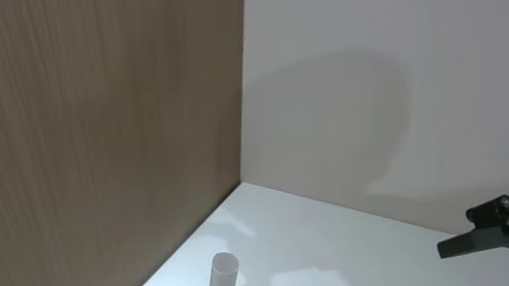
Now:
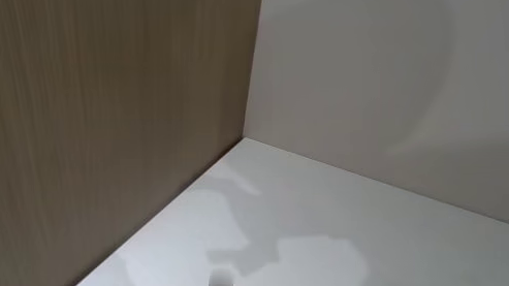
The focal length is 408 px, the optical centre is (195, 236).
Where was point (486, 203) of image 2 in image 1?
[464, 226]
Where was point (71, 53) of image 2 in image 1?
[80, 152]
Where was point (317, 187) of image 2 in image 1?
[308, 223]
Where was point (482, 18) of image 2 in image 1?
[428, 71]
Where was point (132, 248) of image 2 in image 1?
out of view
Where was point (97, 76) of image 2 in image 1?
[102, 164]
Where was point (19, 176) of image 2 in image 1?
[46, 250]
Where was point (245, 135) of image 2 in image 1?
[242, 180]
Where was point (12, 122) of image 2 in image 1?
[39, 212]
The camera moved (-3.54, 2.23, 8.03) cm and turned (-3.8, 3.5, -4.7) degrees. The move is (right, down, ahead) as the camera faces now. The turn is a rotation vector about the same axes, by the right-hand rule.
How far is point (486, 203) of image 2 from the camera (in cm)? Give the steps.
In image 1: (464, 226)
Lens distortion: small
With the camera's turn undone = (464, 226) rotated by (3.8, -3.5, 4.7) degrees = (431, 220)
Disparity in x = 431 - 486 = -55 px
Pixels from centre = 431 - 195 = 236 px
Depth = (focal length * move right - pixels from centre * move ahead) / disparity = (408 * (-3.54) - 236 * 8.03) / (-55) = (-1444.32 - 1895.08) / (-55) = -3339.4 / (-55) = 60.7 cm
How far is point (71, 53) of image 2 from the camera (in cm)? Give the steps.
In image 1: (80, 152)
Lens distortion: small
With the camera's turn undone = (80, 152) rotated by (3.8, -3.5, 4.7) degrees = (59, 111)
Disparity in y = 111 - 53 = 58 px
Pixels from centre = 111 - 236 = -125 px
Depth = (focal length * move down - pixels from centre * move ahead) / disparity = (408 * 2.23 - (-125) * 8.03) / 58 = (909.84 - (-1003.75)) / 58 = 1913.59 / 58 = 33.0 cm
